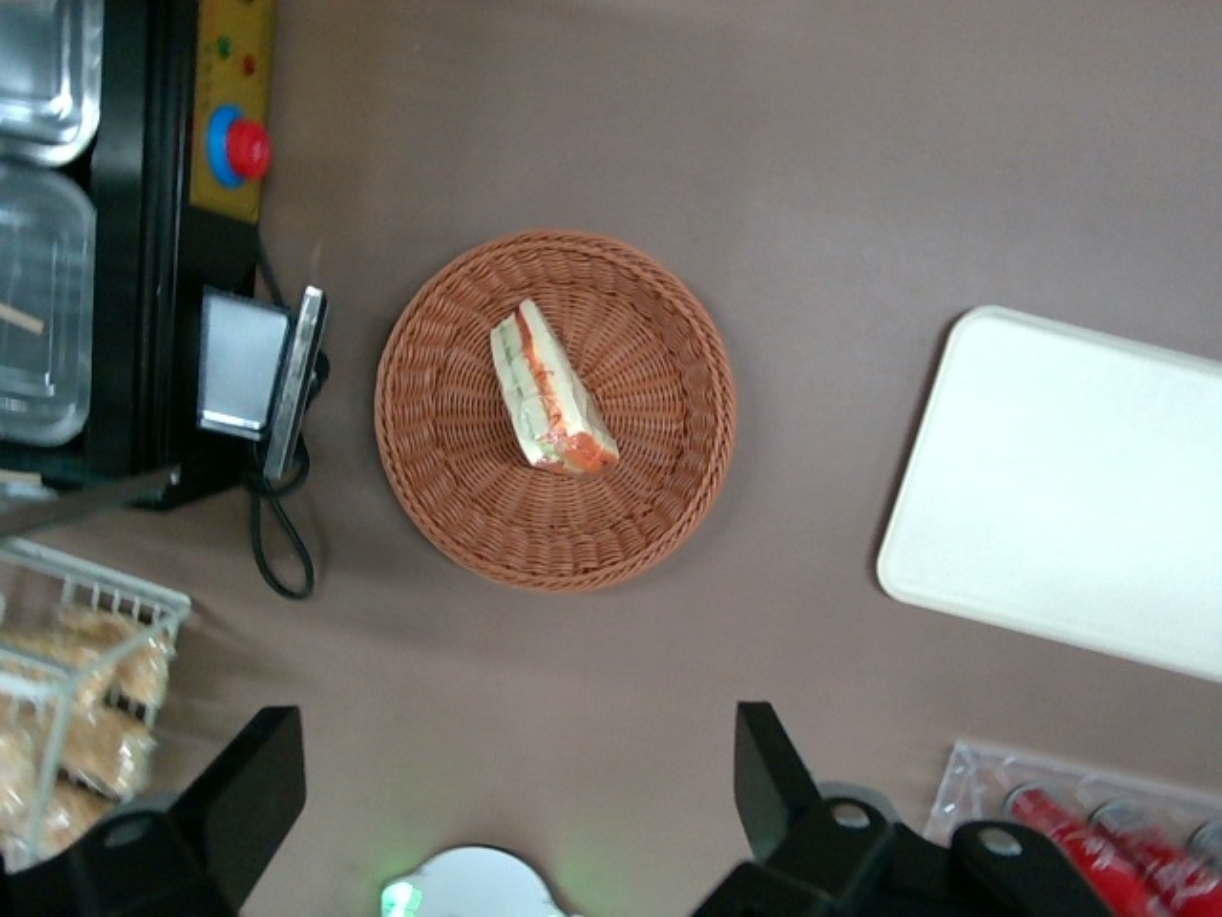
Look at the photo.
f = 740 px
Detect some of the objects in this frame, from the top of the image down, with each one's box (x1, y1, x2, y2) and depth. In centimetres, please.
1. red emergency stop button: [225, 118, 271, 180], 55.6 cm
2. clear plastic container: [0, 162, 95, 447], 53.5 cm
3. round brown wicker basket: [374, 231, 735, 592], 62.9 cm
4. wrapped bread: [491, 300, 619, 476], 52.7 cm
5. white rectangular tray: [878, 306, 1222, 680], 65.1 cm
6. white wire basket: [0, 539, 191, 871], 64.1 cm
7. wrapped bread: [57, 606, 172, 707], 66.4 cm
8. wrapped bread: [0, 627, 115, 707], 64.2 cm
9. wrapped bread: [61, 707, 155, 799], 65.0 cm
10. clear plastic bin: [924, 741, 1222, 844], 70.5 cm
11. wrapped bread: [42, 781, 115, 858], 64.2 cm
12. red soda can: [1004, 783, 1167, 917], 60.5 cm
13. red soda can: [1092, 800, 1222, 917], 61.6 cm

